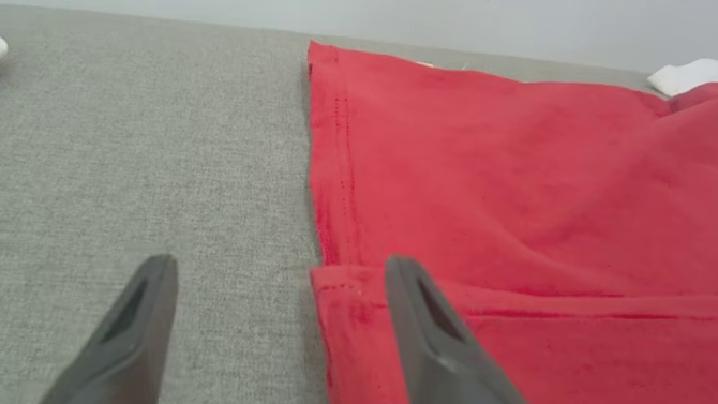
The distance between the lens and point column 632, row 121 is 31.2 cm.
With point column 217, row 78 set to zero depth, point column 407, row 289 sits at -17.6 cm.
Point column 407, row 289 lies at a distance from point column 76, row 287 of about 11.5 cm.
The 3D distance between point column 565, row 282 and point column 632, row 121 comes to 14.9 cm.
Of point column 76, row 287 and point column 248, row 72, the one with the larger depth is point column 248, row 72.
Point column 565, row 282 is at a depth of 20.3 cm.
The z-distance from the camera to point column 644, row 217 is 24.5 cm.
